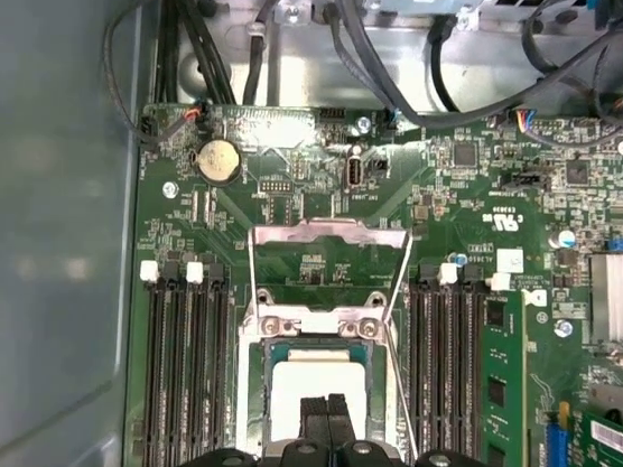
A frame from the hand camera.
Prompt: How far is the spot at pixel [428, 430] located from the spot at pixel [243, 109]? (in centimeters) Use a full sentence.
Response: distance from the spot at pixel [428, 430] to the spot at pixel [243, 109] is roughly 18.0 centimetres

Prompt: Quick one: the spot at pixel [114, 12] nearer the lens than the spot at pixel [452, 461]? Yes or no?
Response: No.

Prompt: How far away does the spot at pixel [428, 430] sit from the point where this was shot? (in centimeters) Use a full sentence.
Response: In camera coordinates, the spot at pixel [428, 430] has a depth of 21.0 centimetres.

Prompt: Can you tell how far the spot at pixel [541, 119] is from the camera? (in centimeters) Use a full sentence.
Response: The spot at pixel [541, 119] has a depth from the camera of 23.1 centimetres.

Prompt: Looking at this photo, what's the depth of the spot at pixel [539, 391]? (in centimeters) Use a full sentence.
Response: The camera depth at the spot at pixel [539, 391] is 21.7 centimetres.

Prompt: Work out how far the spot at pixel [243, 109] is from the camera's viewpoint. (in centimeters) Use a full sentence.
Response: From the lens, the spot at pixel [243, 109] is about 22.2 centimetres away.

